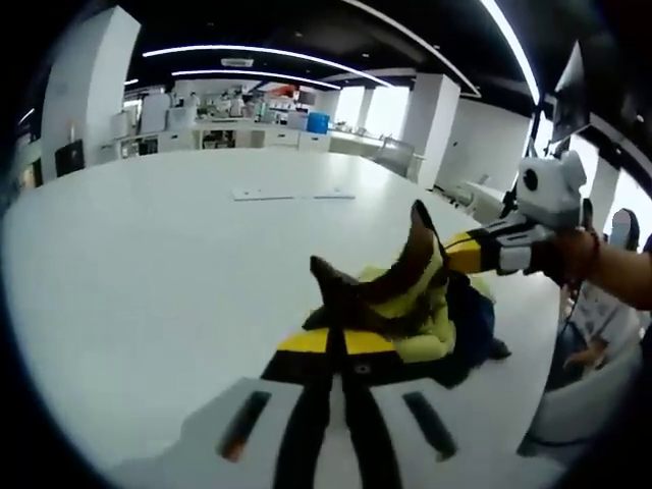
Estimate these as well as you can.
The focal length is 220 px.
pixel (207, 377) range from camera:
0.13 meters.
camera depth of the white table at (153, 265):
0.20 meters.
pixel (486, 109) observed depth:
3.48 meters.
distance camera to pixel (204, 303):
0.19 meters.
pixel (204, 303)–the white table at (153, 265) distance:
0.10 meters.
